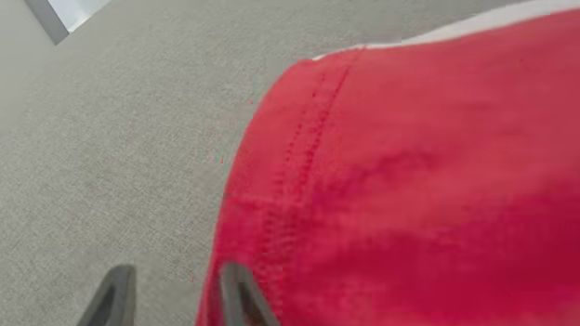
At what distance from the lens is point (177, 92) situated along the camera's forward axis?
13.76 inches

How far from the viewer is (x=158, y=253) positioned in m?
0.222

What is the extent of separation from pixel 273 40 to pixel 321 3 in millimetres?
47

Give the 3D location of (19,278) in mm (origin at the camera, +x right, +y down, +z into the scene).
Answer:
(-172, 70, 259)

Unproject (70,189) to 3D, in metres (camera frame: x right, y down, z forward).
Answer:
(-0.154, 0.015, 0.304)

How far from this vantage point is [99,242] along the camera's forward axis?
24.9 cm

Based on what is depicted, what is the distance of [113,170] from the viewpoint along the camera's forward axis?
300 mm

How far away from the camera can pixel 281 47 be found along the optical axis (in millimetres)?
335

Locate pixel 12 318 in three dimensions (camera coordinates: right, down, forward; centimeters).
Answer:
(-16.4, 8.9, 23.6)

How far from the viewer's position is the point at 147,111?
1.131 feet

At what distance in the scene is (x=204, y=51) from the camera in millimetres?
389

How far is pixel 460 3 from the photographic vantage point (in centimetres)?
29.8

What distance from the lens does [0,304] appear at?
0.250 m
